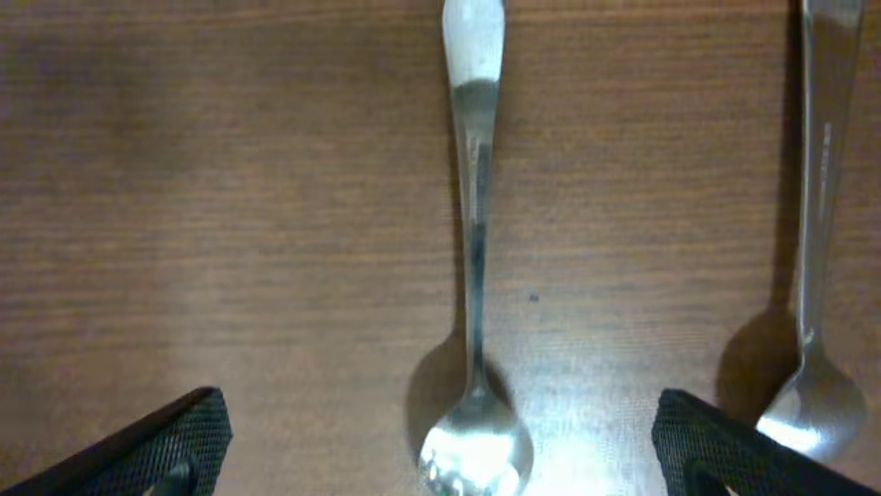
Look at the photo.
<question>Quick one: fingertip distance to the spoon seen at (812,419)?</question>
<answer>Close to 0.153m.</answer>
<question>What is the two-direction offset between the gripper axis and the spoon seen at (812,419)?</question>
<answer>The gripper should go 0.135m right and 0.052m down.</answer>
